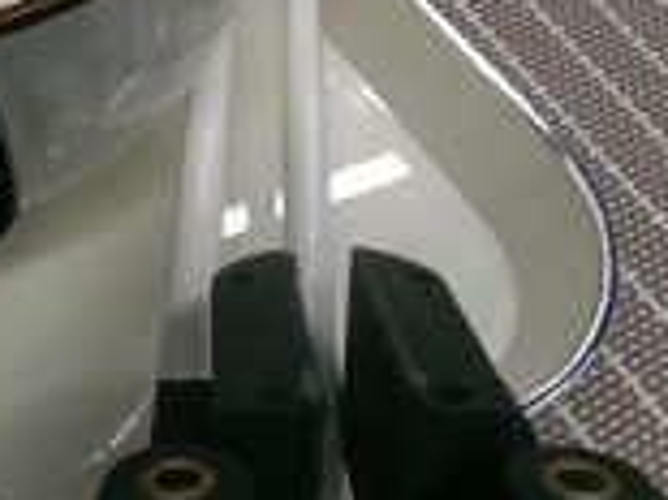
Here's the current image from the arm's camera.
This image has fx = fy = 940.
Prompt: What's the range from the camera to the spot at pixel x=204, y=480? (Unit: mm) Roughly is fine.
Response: ~69 millimeters

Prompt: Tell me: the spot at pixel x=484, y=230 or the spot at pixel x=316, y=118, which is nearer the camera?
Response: The spot at pixel x=316, y=118

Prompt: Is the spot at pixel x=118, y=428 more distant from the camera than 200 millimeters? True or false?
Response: False

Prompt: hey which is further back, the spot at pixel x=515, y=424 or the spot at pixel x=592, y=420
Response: The spot at pixel x=592, y=420

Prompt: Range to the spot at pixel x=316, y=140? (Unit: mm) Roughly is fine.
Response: ~131 millimeters

